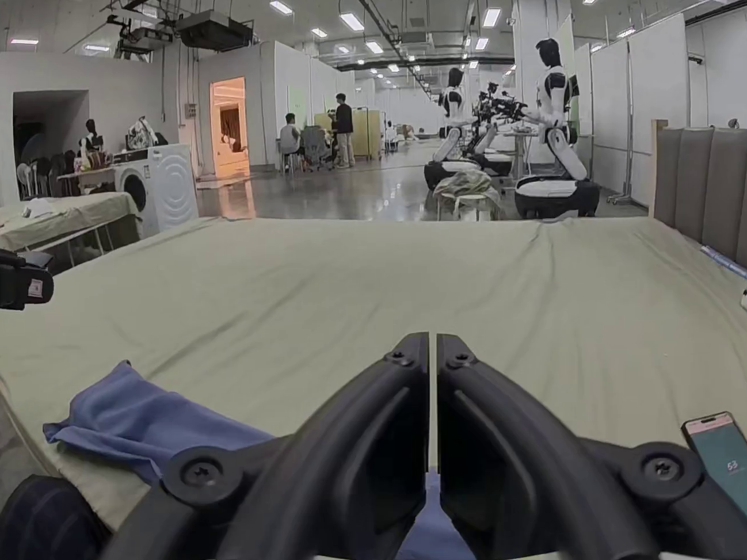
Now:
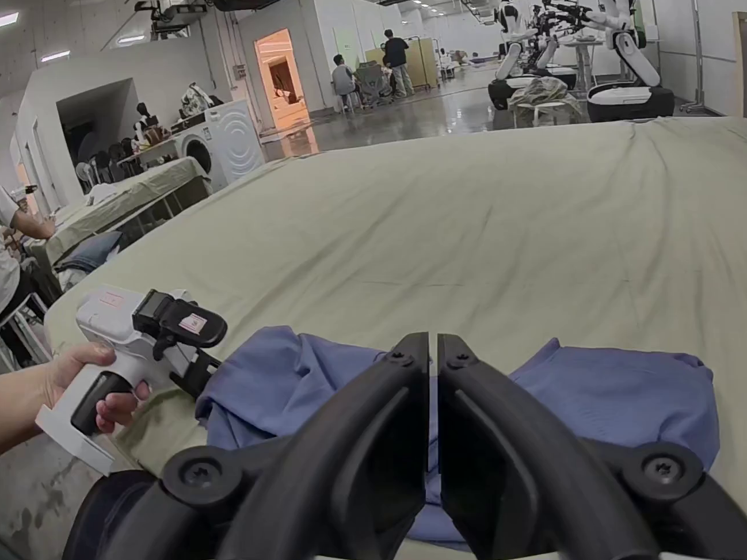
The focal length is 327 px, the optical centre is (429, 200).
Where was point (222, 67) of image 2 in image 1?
[174, 102]
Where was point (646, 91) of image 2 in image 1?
[572, 185]
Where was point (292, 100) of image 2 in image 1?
[236, 148]
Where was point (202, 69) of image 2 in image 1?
[155, 100]
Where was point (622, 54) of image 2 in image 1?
[553, 148]
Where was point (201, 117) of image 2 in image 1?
[143, 153]
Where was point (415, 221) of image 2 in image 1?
[311, 306]
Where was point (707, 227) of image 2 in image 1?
[573, 335]
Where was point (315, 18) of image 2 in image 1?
[272, 72]
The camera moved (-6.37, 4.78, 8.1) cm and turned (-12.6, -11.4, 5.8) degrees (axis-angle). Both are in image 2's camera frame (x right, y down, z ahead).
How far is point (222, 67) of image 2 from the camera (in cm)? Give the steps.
In image 1: (174, 102)
Lens distortion: too large to triangulate
Estimated depth ≈ 638.0 cm
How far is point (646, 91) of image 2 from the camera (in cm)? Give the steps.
In image 1: (572, 185)
Lens distortion: too large to triangulate
Estimated depth ≈ 207.4 cm
